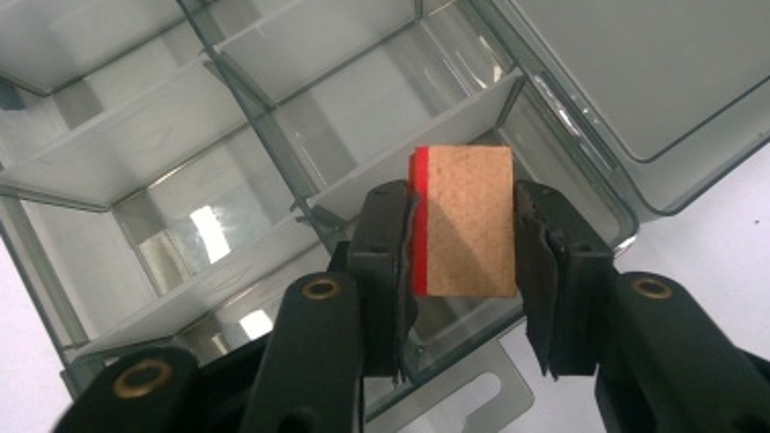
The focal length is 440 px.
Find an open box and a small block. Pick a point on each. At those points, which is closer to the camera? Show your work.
Open box: pixel (246, 97), depth ≈ 12.3 cm
Small block: pixel (462, 221), depth ≈ 8.7 cm
Comparison: 8.7 < 12.3
Closer to the camera: small block
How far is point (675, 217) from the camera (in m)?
0.14
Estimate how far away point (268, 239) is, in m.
0.11
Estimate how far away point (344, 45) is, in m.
0.14
